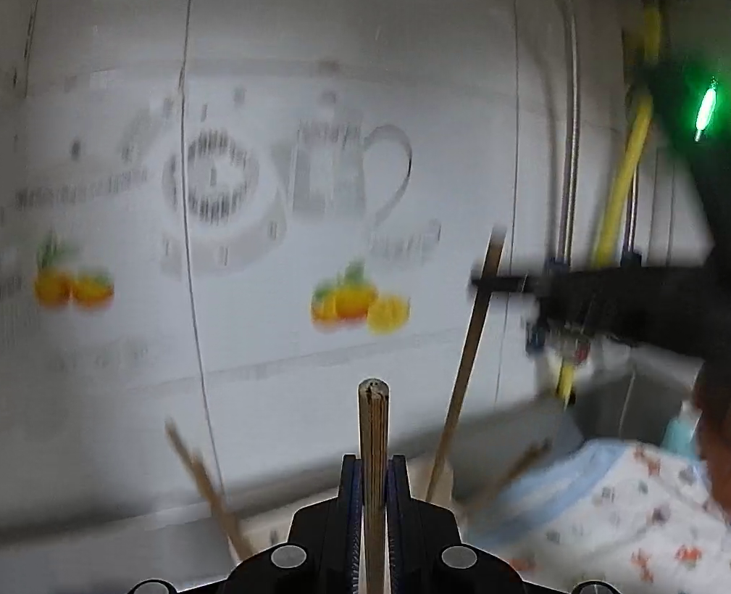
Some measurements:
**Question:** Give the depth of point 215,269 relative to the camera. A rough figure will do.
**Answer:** Approx. 0.33 metres.

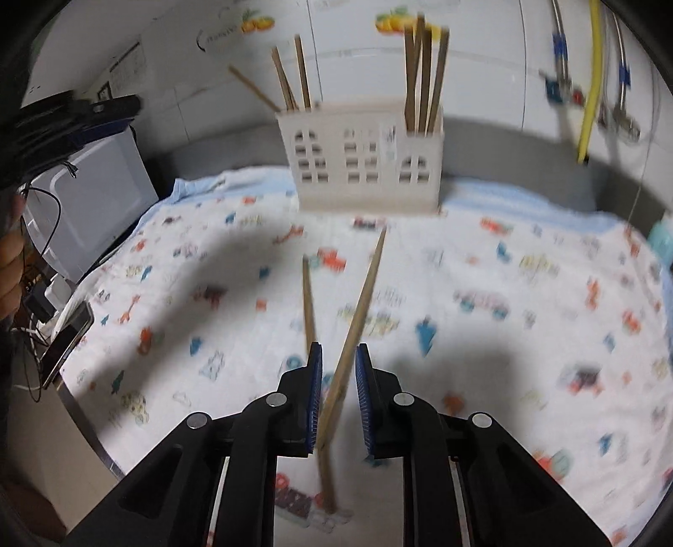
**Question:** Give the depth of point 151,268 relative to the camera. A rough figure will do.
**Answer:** Approx. 0.31 metres.

